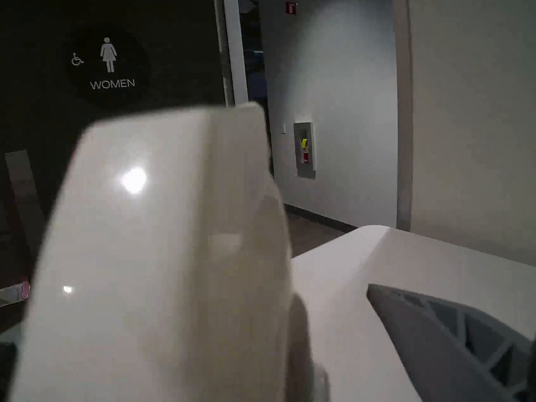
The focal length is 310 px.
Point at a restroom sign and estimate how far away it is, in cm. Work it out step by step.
Position in the image: (107, 66)
Endpoints: (66, 42), (147, 87)
Size in pixels = sqrt((147 - 66)**2 + (87 - 42)**2) = 93 px
Actual size ~ 31.8 cm
Depth = focal length * actual size / size in pixels = 310 * 31.8 / 93 = 106.0 cm
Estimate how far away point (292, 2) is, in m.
2.945
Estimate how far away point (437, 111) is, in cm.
57.4
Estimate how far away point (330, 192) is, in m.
3.197
